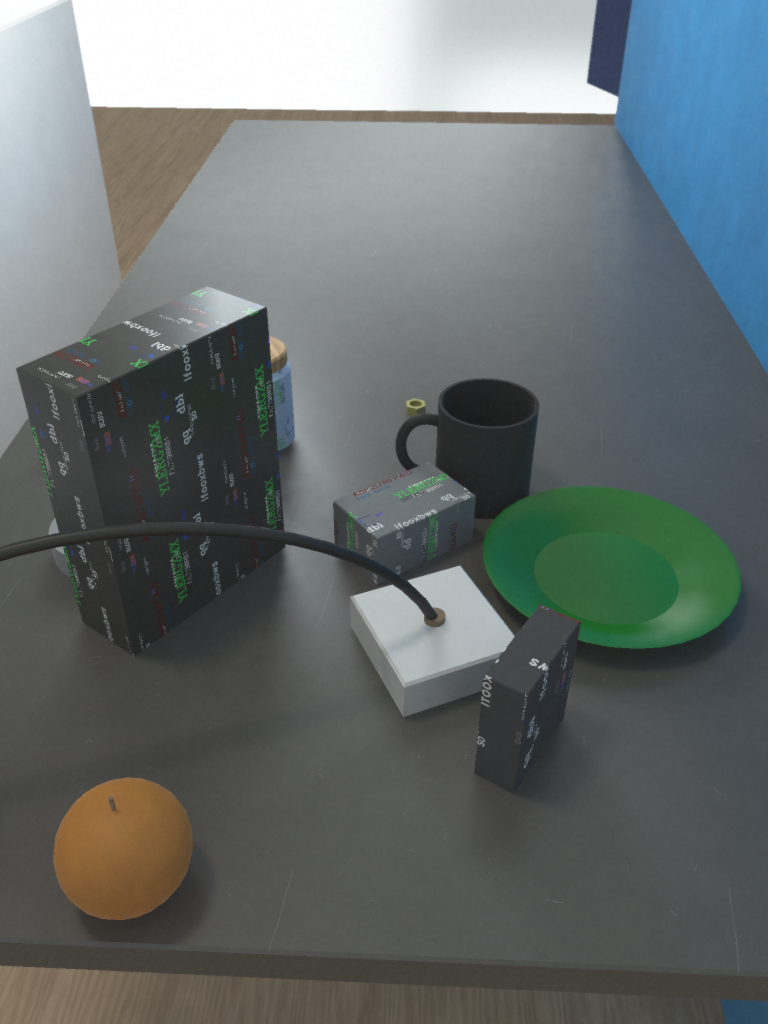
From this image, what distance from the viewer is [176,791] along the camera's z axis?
22.94 inches

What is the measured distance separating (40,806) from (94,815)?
106 millimetres

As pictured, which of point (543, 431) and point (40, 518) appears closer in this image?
point (40, 518)

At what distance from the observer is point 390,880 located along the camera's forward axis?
1.751ft

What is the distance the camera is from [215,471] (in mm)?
672

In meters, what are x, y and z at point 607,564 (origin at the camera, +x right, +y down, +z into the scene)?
(0.185, 0.043, 0.758)

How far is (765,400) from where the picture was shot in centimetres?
98.6

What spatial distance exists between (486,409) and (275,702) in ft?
1.14

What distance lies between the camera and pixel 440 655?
2.078 feet

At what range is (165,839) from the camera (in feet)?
1.61

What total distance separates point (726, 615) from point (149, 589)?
425 millimetres

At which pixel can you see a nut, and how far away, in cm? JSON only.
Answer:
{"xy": [415, 407], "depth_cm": 95.1}

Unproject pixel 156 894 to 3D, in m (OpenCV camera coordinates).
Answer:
(-0.121, 0.204, 0.489)

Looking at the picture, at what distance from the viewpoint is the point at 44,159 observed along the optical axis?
1.71 metres

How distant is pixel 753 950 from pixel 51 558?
0.58m

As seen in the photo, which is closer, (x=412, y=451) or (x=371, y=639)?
(x=371, y=639)

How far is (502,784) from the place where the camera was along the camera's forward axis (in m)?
0.58

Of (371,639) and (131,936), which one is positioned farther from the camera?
(371,639)
